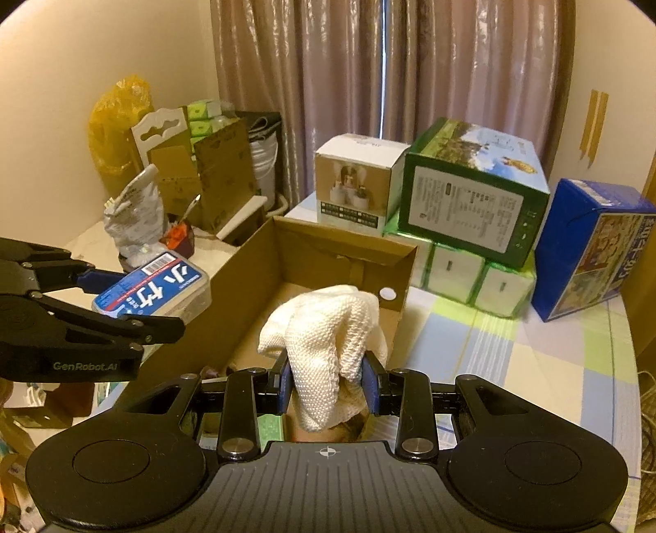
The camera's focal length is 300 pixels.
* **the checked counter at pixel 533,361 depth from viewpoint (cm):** 38
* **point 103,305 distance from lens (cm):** 17
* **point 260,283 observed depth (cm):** 45
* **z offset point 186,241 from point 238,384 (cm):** 92
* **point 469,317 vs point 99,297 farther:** point 469,317
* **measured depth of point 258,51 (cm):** 129
